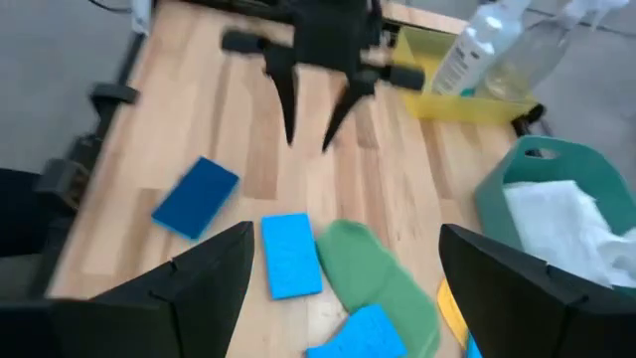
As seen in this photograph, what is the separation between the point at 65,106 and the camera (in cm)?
132.4

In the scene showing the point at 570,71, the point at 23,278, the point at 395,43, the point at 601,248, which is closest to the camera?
the point at 23,278

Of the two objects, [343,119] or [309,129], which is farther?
[309,129]

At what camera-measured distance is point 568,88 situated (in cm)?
266.8

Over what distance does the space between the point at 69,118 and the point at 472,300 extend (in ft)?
5.36

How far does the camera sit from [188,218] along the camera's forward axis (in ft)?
1.30

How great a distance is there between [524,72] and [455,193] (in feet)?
0.91

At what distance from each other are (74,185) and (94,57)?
1481 millimetres

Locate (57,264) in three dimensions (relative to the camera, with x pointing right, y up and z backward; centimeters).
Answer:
(-28.3, -9.0, -34.7)

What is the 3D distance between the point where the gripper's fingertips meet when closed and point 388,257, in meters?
0.36

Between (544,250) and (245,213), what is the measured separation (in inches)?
16.90

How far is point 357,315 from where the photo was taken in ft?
1.26

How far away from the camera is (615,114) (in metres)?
2.63

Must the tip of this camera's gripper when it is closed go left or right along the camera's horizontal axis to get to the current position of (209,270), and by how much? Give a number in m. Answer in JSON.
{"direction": "left", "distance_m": 0.035}

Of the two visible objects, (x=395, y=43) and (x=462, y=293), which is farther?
(x=395, y=43)

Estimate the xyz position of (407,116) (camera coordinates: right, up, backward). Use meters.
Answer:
(0.171, 0.122, -0.614)

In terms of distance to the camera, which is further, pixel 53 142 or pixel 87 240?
pixel 53 142

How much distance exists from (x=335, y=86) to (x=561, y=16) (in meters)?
0.38

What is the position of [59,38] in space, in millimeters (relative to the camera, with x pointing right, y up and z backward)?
(-1208, 665, -1491)

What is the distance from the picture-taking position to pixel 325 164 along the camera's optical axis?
508 mm

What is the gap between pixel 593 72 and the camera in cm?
291.7

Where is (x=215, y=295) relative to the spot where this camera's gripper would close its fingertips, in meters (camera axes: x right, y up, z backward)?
(-0.035, -0.009, 0.033)

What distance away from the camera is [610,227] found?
48.4cm

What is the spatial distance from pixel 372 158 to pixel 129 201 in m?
0.36

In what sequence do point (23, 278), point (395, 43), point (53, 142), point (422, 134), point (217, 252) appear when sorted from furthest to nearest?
point (53, 142), point (395, 43), point (422, 134), point (23, 278), point (217, 252)

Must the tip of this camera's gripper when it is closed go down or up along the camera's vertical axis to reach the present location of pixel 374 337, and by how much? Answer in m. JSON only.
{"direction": "down", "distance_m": 0.164}

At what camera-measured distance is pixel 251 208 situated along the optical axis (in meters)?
0.44
